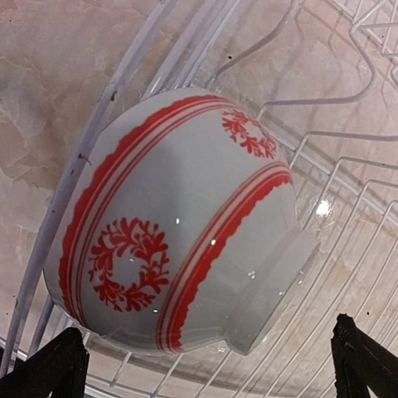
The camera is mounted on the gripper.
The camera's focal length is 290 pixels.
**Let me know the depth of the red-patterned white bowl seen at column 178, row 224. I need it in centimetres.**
The camera is 7.2cm from the red-patterned white bowl seen at column 178, row 224.

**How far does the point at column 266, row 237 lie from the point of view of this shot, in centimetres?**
About 8.0cm from the camera.

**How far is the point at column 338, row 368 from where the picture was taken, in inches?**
Roughly 3.3in from the viewpoint.

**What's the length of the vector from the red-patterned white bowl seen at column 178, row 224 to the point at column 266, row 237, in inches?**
Straight line: 1.0in.

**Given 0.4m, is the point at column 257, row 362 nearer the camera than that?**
yes

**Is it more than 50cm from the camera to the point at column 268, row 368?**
no

